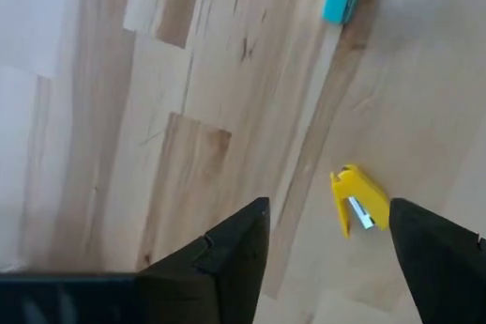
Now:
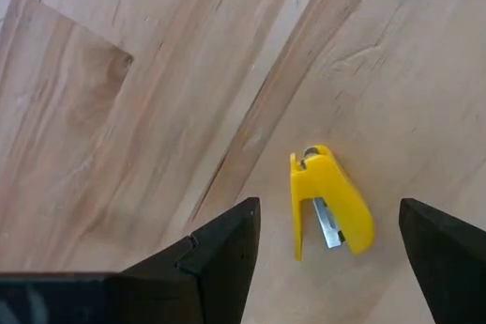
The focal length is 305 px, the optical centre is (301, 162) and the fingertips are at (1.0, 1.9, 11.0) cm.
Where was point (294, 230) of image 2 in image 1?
[340, 219]
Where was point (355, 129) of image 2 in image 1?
[370, 149]
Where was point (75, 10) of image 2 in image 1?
[199, 115]
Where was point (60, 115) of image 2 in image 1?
[197, 174]
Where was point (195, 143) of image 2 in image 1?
[273, 176]
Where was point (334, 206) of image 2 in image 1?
[363, 201]
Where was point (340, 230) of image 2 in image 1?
[370, 216]
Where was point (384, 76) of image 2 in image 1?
[381, 113]
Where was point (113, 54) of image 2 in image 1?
[221, 133]
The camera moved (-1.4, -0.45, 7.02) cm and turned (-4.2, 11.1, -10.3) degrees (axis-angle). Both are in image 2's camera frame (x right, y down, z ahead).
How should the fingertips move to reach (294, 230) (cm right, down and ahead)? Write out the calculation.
Match in image 1: (340, 219)
Lens distortion: small
With the camera's turn undone = (340, 219) rotated by (4.2, -11.1, 10.3) degrees = (272, 197)
Shift in y = 197 − 230 = -33 px
Pixels from centre = 197 − 162 = 35 px
Depth = (focal length × move down − pixels from centre × move ahead) / shift = (305 × (-0.45) − 35 × 7.02) / (-33) = (-137.25 − 245.7) / (-33) = -382.95 / (-33) = 11.6 cm
Right of the camera = (x − centre x) × depth / focal length = (294 − 301) × 11.6 / 305 = -0.3 cm
Down from the camera = (y − centre y) × depth / focal length = (230 − 162) × 11.6 / 305 = 2.6 cm
From the fingertips = (right, down, depth) − fingertips = (-0.3, 2.6, 11.6) − (1.0, 1.9, 11.0) = (-1.3, 0.7, 0.6) cm
Between the fingers? yes
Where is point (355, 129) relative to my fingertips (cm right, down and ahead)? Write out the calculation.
Match in image 1: (370, 149)
Lens distortion: small
With the camera's turn undone = (370, 149) rotated by (4.2, -11.1, 10.3) degrees = (313, 134)
Shift in x = 313 − 355 = -42 px
Pixels from centre = 313 − 301 = 12 px
Depth = (focal length × move right − pixels from centre × move ahead) / shift = (305 × (-1.4) − 12 × 7.02) / (-42) = (-427 − 84.24) / (-42) = -511.24 / (-42) = 12.2 cm
Right of the camera = (x − centre x) × depth / focal length = (355 − 301) × 12.2 / 305 = 2.2 cm
Down from the camera = (y − centre y) × depth / focal length = (129 − 162) × 12.2 / 305 = -1.3 cm
From the fingertips = (right, down, depth) − fingertips = (2.2, -1.3, 12.2) − (1.0, 1.9, 11.0) = (1.2, -3.2, 1.2) cm
Between the fingers? no
